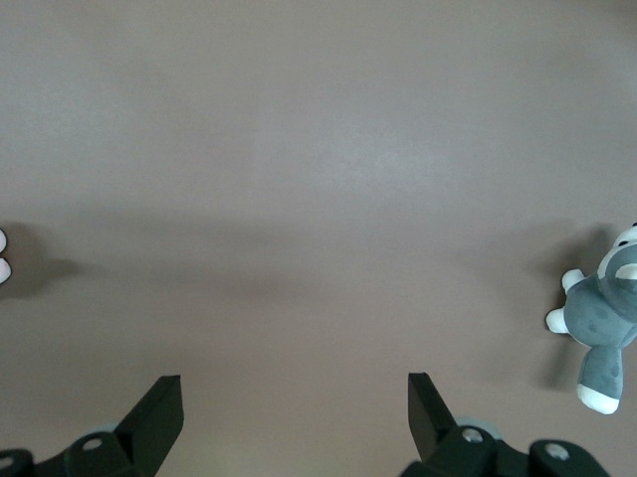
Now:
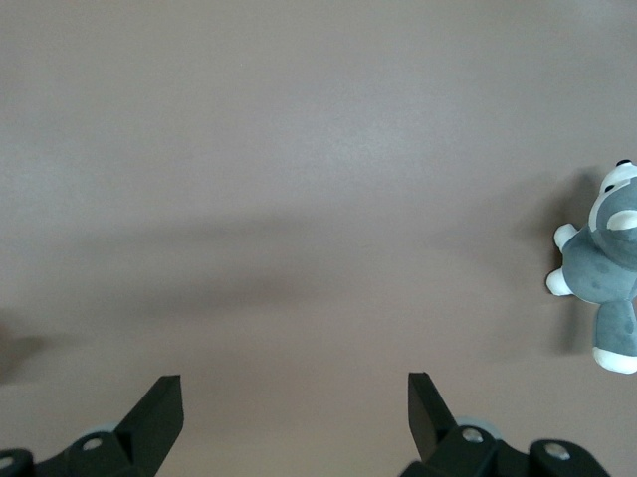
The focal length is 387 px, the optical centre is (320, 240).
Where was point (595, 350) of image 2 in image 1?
[579, 386]
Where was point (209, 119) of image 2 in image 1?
[280, 101]
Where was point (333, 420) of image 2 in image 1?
[324, 403]
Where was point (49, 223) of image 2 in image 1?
[112, 160]
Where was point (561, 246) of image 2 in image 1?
[567, 289]
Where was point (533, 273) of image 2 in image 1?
[536, 308]
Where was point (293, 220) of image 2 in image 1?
[333, 209]
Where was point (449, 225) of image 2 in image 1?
[471, 246]
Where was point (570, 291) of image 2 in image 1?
[567, 330]
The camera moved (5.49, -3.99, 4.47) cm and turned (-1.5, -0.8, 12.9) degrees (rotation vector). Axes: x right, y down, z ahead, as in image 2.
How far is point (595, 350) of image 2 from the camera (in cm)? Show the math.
Match in image 1: (579, 386)
Lens distortion: small
Without the rotation = (579, 386) rotated by (1.5, 0.8, -12.9) degrees = (610, 314)
Shift in y = 314 − 350 = -36 px
Pixels from centre = 314 − 240 = 74 px
Depth = (focal length × move down − pixels from centre × move ahead) ÷ shift = (387 × (-3.99) − 74 × 4.47) ÷ (-36) = (-1544.13 − 330.78) ÷ (-36) = -1874.91 ÷ (-36) = 52.1 cm
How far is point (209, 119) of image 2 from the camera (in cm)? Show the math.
Match in image 1: (280, 101)
Lens distortion: small
Without the rotation = (280, 101) rotated by (1.5, 0.8, -12.9) degrees = (254, 102)
Shift in x = 254 − 209 = 45 px
Pixels from centre = 254 − 320 = -66 px
Depth = (focal length × move right − pixels from centre × move ahead) ÷ shift = (387 × 5.49 − (-66) × 4.47) ÷ 45 = (2124.63 − (-295.02)) ÷ 45 = 2419.65 ÷ 45 = 53.8 cm
